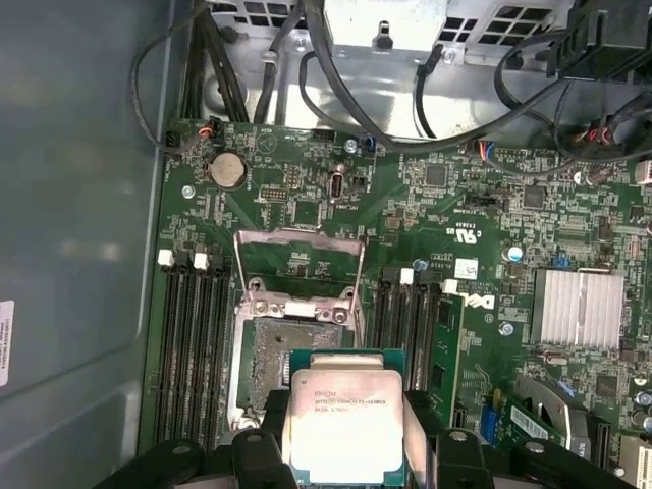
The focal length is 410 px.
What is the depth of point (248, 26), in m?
0.250
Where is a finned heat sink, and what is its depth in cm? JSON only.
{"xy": [579, 305], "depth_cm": 22.4}
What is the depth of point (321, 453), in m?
0.153
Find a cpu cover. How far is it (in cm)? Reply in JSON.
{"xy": [302, 237], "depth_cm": 23.9}
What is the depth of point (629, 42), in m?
0.162
